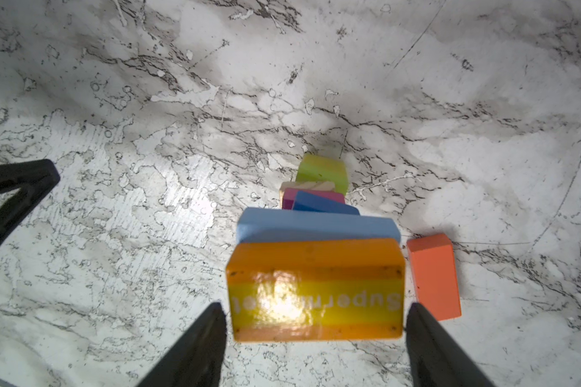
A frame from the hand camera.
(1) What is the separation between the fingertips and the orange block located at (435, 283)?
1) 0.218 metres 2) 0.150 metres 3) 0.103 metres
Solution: 2)
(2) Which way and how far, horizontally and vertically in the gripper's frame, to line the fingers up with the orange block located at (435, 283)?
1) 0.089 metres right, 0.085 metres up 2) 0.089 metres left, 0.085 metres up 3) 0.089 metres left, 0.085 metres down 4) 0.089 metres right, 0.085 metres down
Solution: 4)
